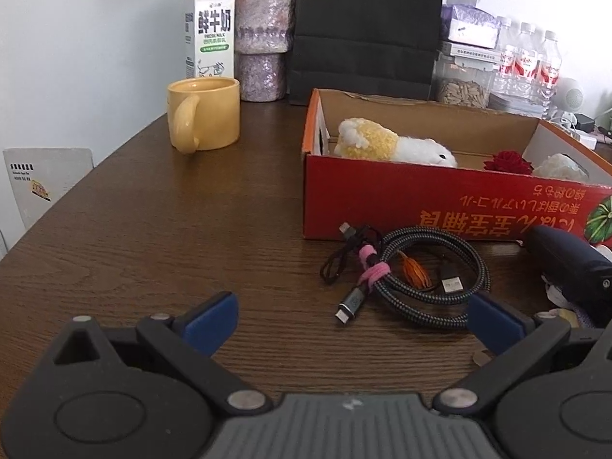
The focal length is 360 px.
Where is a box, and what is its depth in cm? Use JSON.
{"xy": [477, 204], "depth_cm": 27.0}
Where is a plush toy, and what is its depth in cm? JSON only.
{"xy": [362, 139], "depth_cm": 33.9}
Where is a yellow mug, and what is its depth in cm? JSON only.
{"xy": [204, 106], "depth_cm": 38.7}
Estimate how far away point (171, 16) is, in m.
0.631
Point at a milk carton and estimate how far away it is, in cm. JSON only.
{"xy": [209, 14], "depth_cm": 49.9}
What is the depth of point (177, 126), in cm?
35.0
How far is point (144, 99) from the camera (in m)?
0.715
